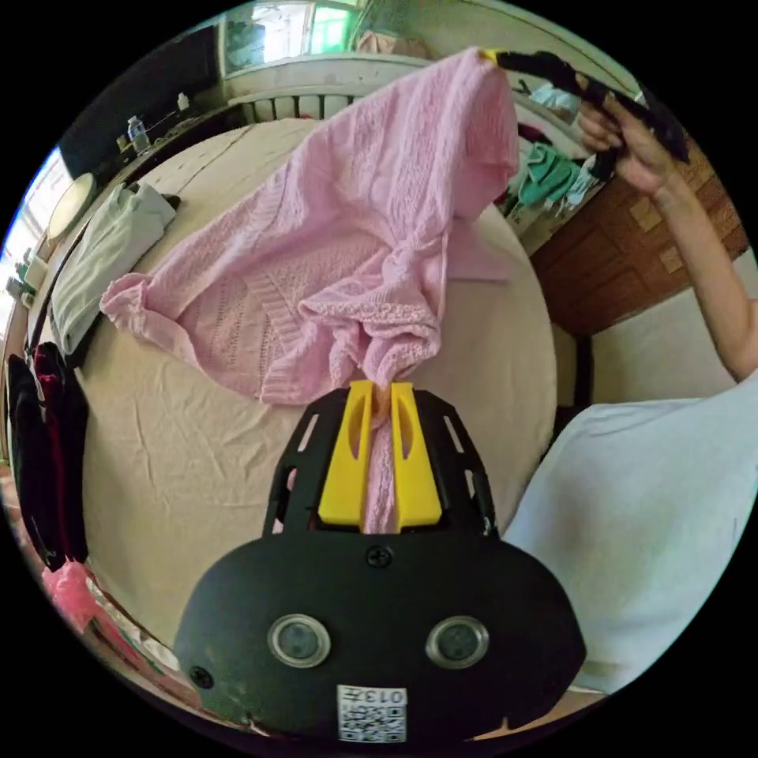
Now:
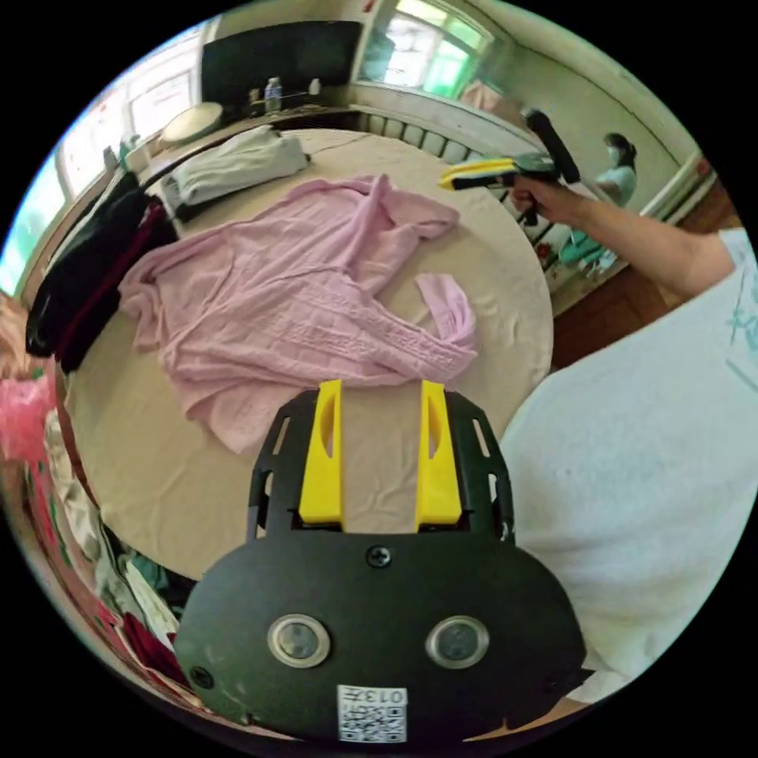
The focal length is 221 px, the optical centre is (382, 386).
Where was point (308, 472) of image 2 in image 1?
moved
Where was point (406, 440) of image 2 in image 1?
hidden
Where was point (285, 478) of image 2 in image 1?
on the gripper
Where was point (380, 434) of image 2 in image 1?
hidden
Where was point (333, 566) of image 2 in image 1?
on the gripper
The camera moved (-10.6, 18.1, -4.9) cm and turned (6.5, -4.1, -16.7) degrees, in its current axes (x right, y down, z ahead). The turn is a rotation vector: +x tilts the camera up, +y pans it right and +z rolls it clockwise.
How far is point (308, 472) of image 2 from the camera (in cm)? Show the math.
In image 1: it moved, so can't triangulate
Depth by eye ~ 7.3 cm
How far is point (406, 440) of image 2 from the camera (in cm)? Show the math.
In image 1: hidden, so can't triangulate
Depth by eye ~ 22.8 cm
